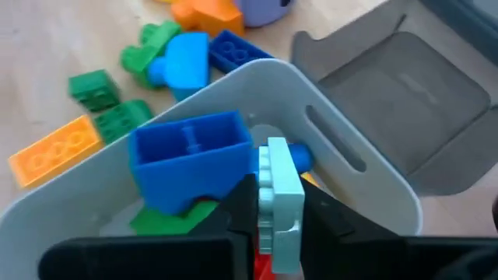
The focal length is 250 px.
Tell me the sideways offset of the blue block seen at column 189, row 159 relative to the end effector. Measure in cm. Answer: left 4.2 centimetres
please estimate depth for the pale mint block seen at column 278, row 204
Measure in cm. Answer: about 7.7 centimetres
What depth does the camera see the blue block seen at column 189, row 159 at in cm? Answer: about 13.2 centimetres
